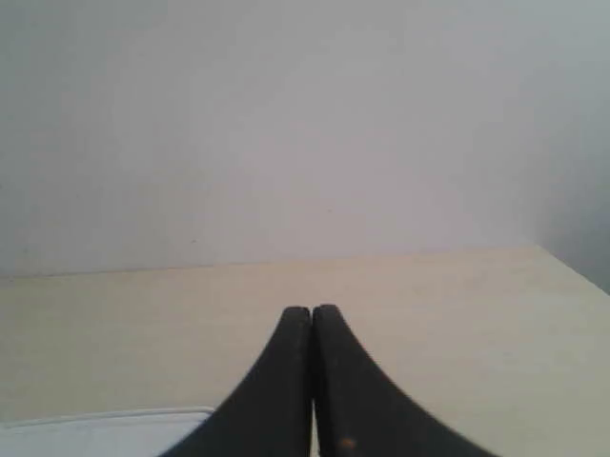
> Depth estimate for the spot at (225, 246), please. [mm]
730 mm from the camera.
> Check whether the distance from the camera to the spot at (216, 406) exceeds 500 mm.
no
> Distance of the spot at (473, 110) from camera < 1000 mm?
yes
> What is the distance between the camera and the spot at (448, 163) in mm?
About 704 mm.
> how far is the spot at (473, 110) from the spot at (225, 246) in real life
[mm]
Close to 418 mm.
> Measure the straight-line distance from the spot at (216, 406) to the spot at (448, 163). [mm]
My estimate is 472 mm.
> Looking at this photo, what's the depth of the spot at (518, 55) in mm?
About 650 mm from the camera.
